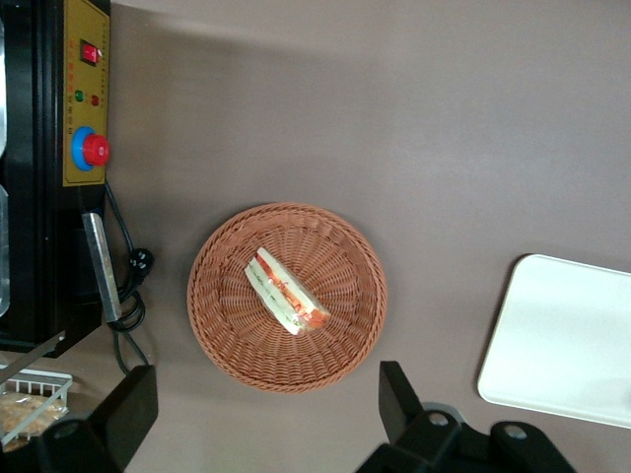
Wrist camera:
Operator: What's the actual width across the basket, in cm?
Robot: about 29.4 centimeters
